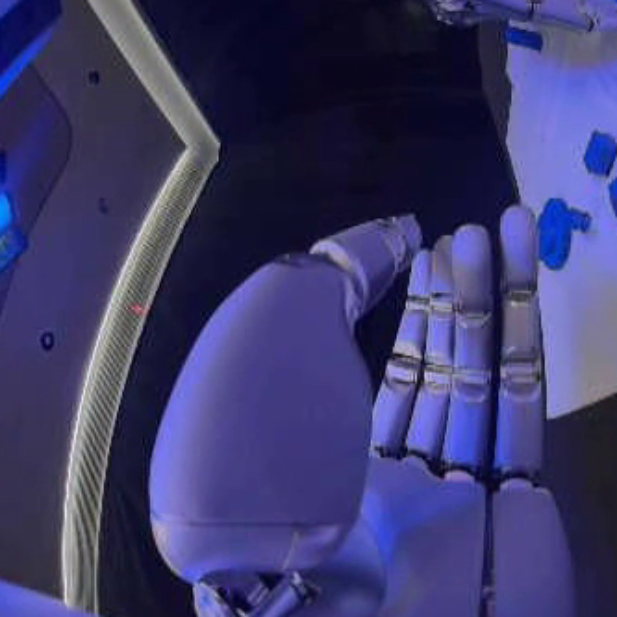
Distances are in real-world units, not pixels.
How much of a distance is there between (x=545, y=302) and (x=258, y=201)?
1.062 metres

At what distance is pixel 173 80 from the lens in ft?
4.772

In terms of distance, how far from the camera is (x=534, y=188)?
8.44 inches

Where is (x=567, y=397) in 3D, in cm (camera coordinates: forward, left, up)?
(14.4, -23.7, -6.9)

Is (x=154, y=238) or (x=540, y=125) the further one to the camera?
(x=154, y=238)

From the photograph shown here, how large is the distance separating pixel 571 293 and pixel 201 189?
1745 millimetres

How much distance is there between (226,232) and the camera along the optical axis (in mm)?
1126

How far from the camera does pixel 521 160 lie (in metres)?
0.248

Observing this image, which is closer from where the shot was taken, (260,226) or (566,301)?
(566,301)

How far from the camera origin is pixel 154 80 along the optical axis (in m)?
1.393

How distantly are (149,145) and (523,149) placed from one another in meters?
1.941

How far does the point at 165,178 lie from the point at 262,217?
953 millimetres

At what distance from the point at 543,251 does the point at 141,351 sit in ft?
5.562

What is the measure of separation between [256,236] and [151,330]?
2.737 ft

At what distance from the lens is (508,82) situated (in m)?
0.238

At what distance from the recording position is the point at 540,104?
160mm

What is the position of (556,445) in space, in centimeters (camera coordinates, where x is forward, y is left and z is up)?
(15.8, -25.0, -11.7)

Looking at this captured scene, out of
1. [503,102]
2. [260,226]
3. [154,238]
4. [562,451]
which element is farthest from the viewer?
[154,238]

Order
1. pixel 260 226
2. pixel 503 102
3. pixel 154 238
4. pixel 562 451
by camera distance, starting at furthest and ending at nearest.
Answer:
1. pixel 154 238
2. pixel 260 226
3. pixel 503 102
4. pixel 562 451

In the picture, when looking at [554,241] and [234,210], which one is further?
[234,210]

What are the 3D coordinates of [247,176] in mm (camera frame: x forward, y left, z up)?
(1191, 319, 525)

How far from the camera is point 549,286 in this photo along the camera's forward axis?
19.3 centimetres

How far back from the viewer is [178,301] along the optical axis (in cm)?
120.2
